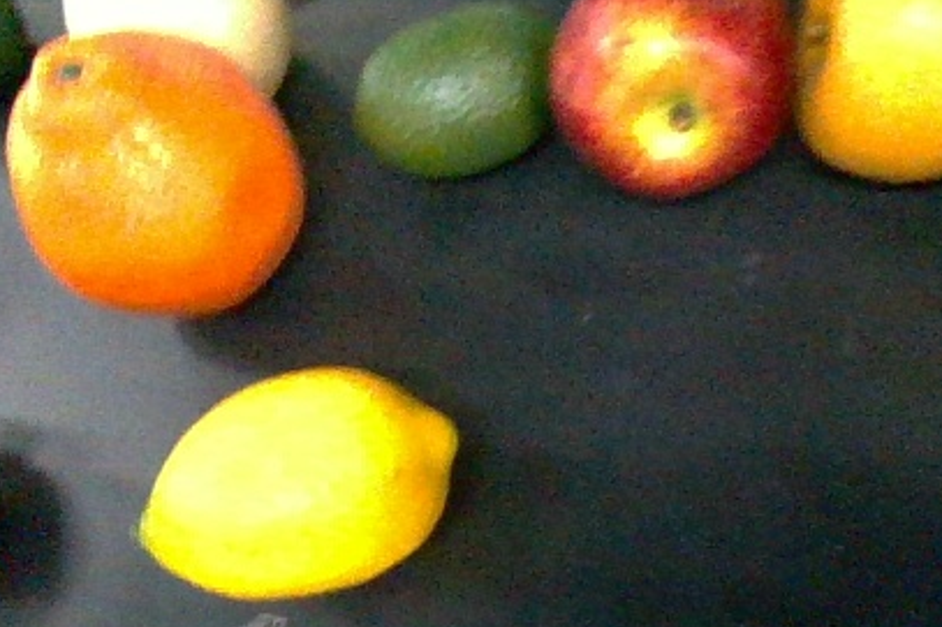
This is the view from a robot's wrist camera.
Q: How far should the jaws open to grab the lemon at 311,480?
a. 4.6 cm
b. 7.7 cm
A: b.
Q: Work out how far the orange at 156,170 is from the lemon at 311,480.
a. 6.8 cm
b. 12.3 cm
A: b.
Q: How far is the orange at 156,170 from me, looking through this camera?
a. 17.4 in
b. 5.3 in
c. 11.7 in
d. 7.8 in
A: c.
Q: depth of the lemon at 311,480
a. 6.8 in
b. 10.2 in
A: b.
